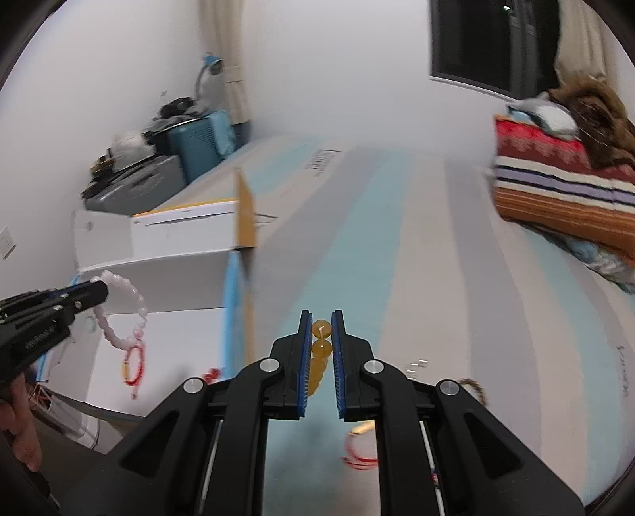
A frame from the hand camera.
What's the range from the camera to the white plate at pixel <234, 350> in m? White plate not visible
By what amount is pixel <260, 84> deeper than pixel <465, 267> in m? Approximately 0.571 m
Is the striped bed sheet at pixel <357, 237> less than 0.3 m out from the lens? No
